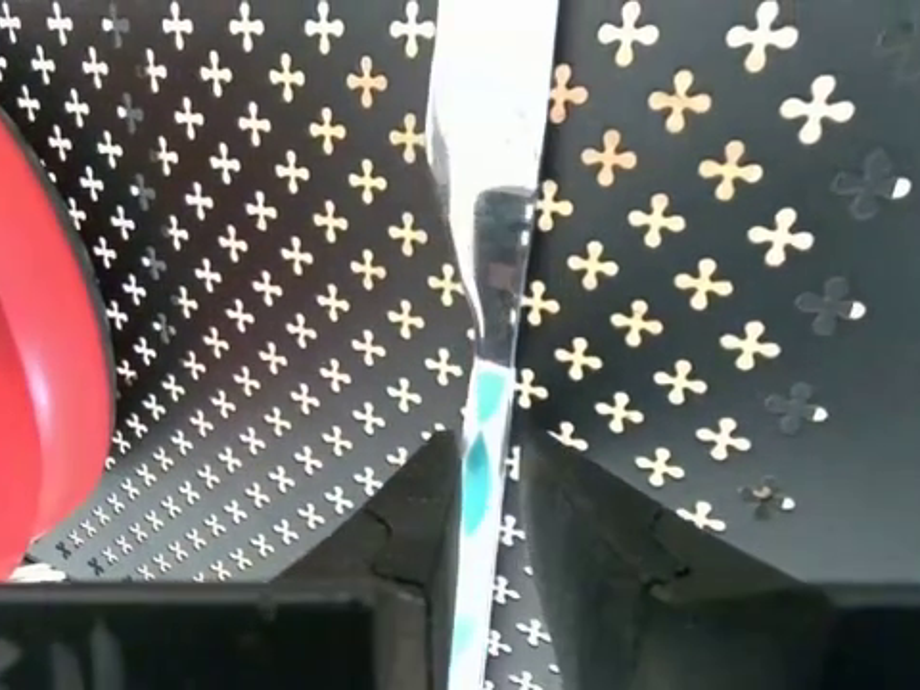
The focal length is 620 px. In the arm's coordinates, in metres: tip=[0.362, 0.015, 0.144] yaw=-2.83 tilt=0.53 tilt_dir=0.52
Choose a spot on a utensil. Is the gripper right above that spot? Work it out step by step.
Utensil: pixel (485, 309)
Where the gripper would land: (491, 450)
Gap right in the picture ≈ -0.003 m
Gap up in the picture ≈ 0.025 m
Picture right, in the arm's axes = (cos(yaw), sin(yaw)) = (cos(-2.83), sin(-2.83)) = (-0.952, -0.307)
Picture up, in the arm's axes = (-sin(yaw), cos(yaw)) = (0.307, -0.952)
Move = gap right × picture right + gap up × picture up = -0.003 × (-0.952, -0.307) + 0.025 × (0.307, -0.952) = (0.011, -0.023) m
Goal = tip + move = (0.362, 0.015) + (0.011, -0.023) = (0.373, -0.008) m
Length of the move = √(0.011² + (-0.023)²) = 0.025 m
Lined up (within 0.02 m)? 0.025 ≥ 0.02, so no
